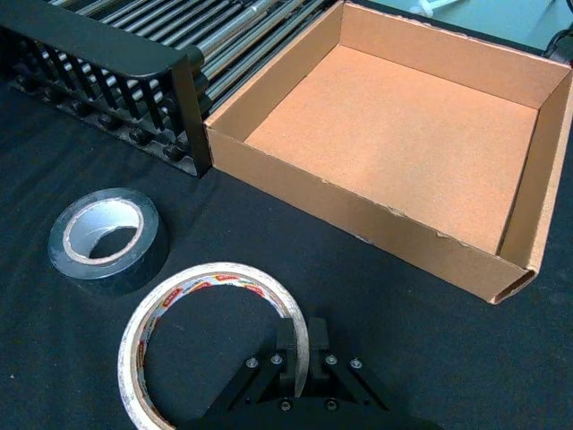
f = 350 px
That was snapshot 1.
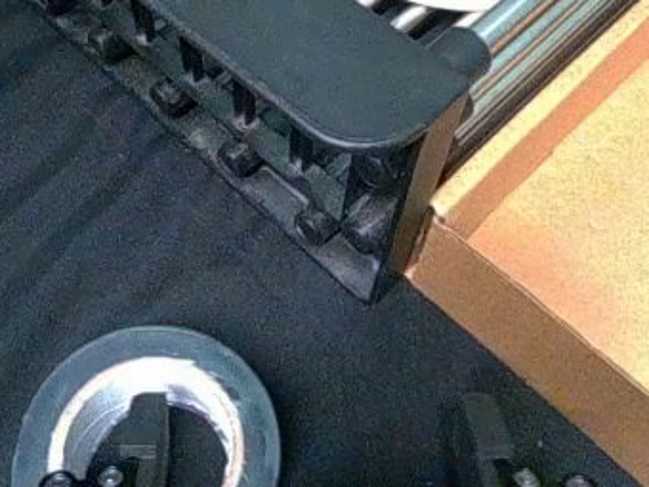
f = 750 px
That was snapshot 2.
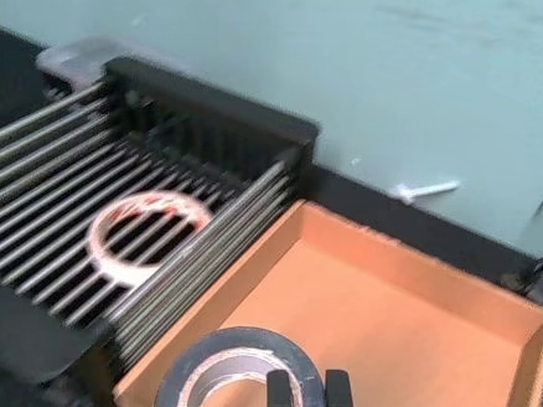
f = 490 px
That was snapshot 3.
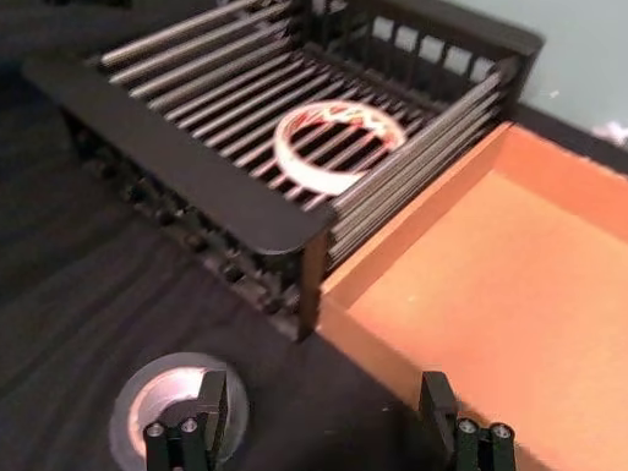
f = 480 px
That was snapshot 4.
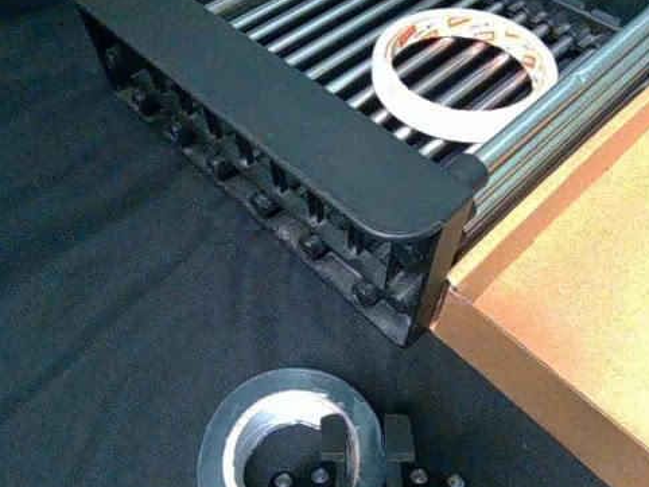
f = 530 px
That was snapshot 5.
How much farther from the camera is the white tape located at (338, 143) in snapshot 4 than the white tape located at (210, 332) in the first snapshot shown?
18 cm.
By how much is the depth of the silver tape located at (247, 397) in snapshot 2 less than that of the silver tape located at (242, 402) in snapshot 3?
12 cm.
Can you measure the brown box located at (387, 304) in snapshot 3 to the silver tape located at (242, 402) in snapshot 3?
13 cm.
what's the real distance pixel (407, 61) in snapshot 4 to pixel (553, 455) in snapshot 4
31 cm.
